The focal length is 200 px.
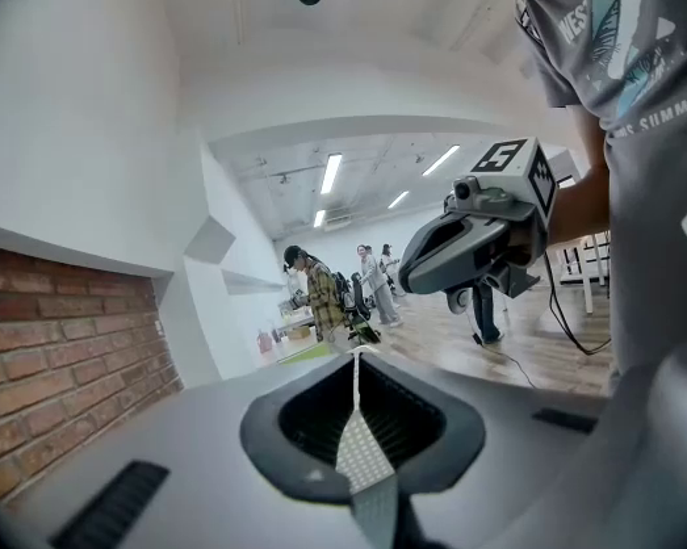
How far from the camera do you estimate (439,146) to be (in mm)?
3280

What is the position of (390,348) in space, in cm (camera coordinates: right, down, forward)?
(66.1, 106.4, 269.8)

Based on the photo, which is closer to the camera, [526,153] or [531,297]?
[526,153]

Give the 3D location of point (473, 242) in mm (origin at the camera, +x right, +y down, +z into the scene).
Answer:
(107, -26, 143)

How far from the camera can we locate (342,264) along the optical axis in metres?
4.986

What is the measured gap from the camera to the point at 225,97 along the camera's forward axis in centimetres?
87.9

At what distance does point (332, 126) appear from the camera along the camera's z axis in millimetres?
1118

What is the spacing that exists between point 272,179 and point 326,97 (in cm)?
221.1

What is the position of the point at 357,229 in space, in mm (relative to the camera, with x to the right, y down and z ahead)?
(372, -1184, 5069)

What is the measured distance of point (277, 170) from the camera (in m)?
2.793

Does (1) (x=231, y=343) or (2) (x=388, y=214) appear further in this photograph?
(2) (x=388, y=214)

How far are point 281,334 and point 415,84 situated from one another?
8.861ft

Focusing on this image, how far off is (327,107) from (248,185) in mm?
2368

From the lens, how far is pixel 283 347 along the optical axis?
170.0 centimetres

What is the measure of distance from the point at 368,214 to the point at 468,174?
5.128 m

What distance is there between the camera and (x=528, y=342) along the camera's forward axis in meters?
1.399

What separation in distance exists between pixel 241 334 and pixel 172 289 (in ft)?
1.671

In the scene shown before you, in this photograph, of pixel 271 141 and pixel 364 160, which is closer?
pixel 271 141

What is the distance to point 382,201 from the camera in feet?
16.527

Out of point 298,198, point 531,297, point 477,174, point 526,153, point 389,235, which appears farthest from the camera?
point 389,235

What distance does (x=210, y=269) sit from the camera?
0.990m

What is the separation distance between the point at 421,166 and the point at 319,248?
10.173 feet

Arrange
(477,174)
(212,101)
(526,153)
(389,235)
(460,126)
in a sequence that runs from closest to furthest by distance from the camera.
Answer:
(526,153) → (477,174) → (212,101) → (460,126) → (389,235)
